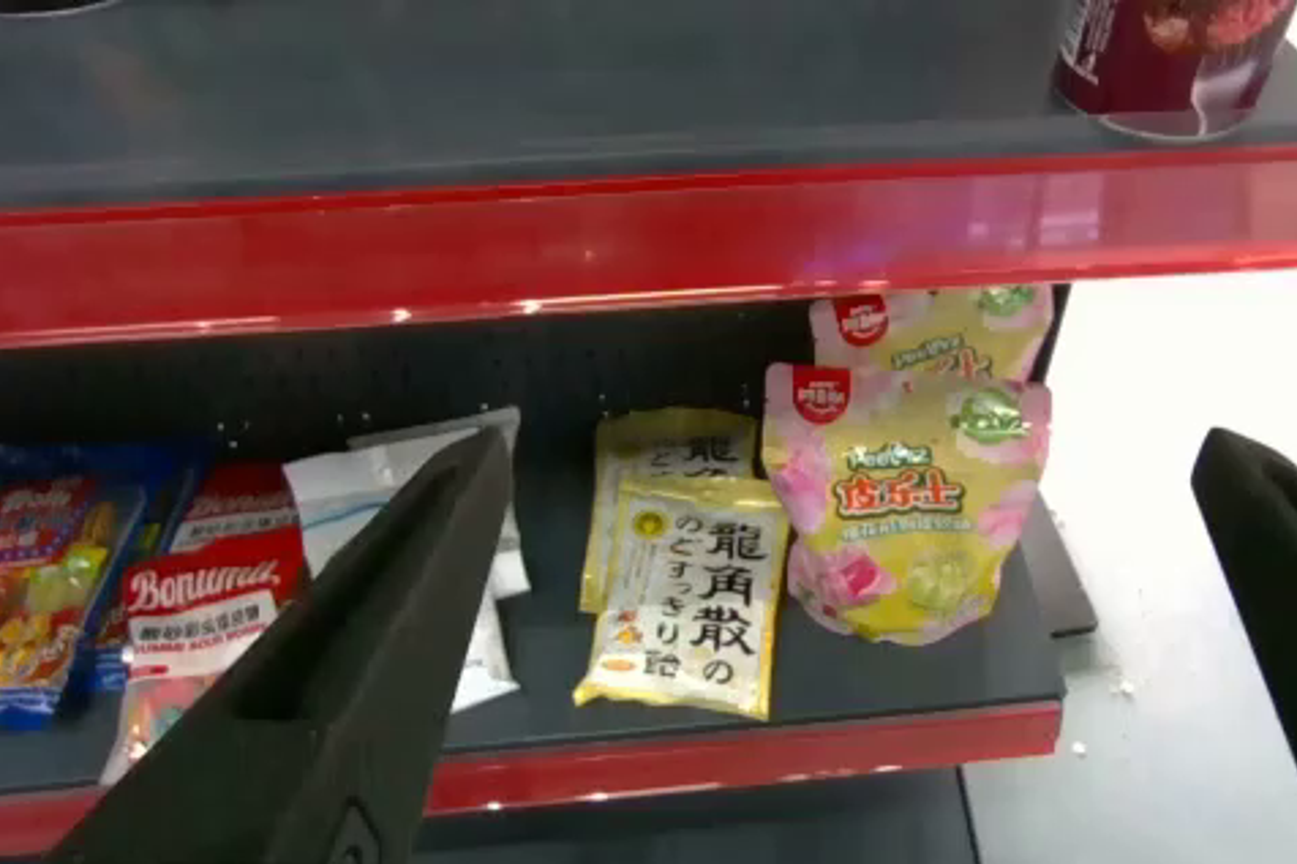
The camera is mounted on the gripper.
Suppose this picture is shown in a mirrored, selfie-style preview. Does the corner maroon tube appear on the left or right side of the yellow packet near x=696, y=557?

left

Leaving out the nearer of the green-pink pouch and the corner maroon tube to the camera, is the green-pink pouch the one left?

yes

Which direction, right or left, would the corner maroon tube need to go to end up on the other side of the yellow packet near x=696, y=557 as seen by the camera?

left

